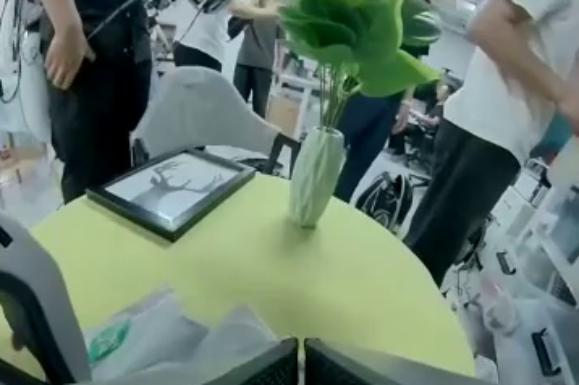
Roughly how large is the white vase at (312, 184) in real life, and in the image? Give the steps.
Actual size ≈ 12.2 cm
Endpoints: (299, 224), (330, 130)
Apparent size = √((330 - 299)² + (224 - 130)²) = 99 px
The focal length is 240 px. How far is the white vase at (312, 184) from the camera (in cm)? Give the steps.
Depth = focal length · actual size / apparent size = 240 · 12.2 / 99 = 29.6 cm
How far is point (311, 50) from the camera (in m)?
0.164
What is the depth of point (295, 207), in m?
0.309
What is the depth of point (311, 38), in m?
0.158
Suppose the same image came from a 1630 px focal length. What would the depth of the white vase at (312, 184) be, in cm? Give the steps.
Depth = focal length · actual size / apparent size = 1630 · 12.2 / 99 = 200.9 cm
